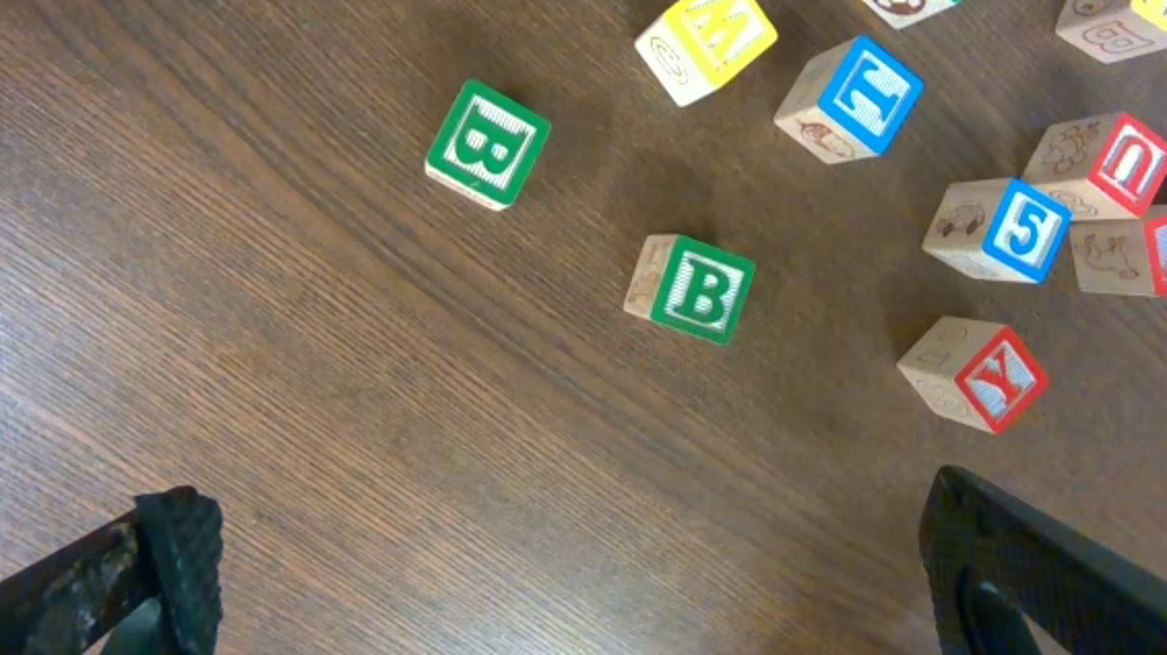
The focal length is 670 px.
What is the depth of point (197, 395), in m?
0.223
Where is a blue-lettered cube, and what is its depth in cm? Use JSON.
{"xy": [854, 96], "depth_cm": 22.5}
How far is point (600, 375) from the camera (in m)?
0.247
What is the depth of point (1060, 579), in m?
0.067
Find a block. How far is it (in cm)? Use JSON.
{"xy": [711, 34], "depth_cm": 21.6}
